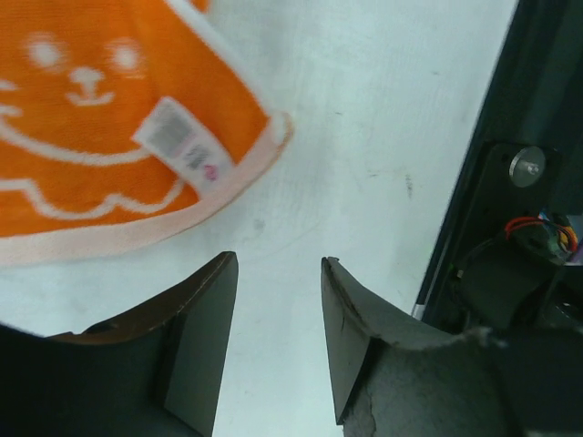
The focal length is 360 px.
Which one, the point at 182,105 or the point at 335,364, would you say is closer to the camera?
the point at 335,364

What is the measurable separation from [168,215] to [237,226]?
4.1cm

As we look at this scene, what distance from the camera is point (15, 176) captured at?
0.179m

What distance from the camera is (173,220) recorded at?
0.211m

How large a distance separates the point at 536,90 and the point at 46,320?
349 mm

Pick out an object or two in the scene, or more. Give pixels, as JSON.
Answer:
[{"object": "white label", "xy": [178, 146]}]

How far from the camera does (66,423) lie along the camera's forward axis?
0.153 ft

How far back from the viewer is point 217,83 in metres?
0.182

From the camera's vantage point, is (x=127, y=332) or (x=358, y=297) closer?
(x=127, y=332)

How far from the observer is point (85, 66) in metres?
0.169

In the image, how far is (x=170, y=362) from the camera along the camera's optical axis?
7.6 cm

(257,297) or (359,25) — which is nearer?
(359,25)

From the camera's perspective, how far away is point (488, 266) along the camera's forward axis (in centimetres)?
24.8

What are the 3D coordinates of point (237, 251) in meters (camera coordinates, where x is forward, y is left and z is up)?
(0.230, 0.033, -0.019)

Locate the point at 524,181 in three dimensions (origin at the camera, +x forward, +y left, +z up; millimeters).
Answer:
(263, -174, 30)

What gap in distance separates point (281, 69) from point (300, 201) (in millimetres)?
78

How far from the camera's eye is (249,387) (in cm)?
27.8

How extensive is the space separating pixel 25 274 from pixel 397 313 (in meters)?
0.209
